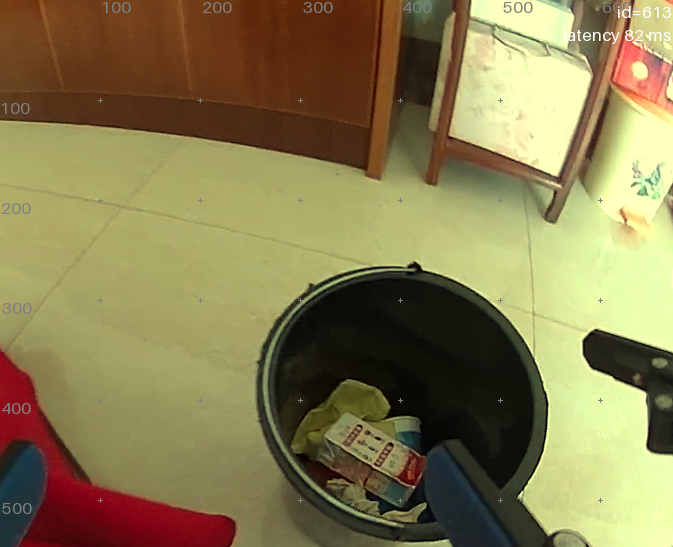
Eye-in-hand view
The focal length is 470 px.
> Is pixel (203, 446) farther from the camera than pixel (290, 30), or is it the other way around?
pixel (290, 30)
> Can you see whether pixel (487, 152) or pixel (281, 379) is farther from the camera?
pixel (487, 152)
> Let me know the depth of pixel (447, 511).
9.6 centimeters
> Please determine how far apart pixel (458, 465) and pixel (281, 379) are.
31.8 centimeters
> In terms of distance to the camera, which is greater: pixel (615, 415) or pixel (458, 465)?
pixel (615, 415)
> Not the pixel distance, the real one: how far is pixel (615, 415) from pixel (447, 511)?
71.2 centimeters
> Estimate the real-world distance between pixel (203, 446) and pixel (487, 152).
75.7 centimeters
